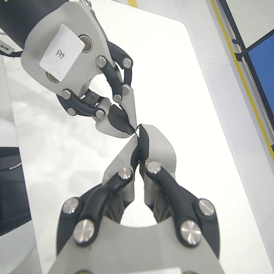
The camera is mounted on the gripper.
From where this photo was taken, how far away is the small white label near (59, 53)?
=> around 11.3 cm
Length of the small white label near (59, 53) (longest side)?
=> around 4.1 cm
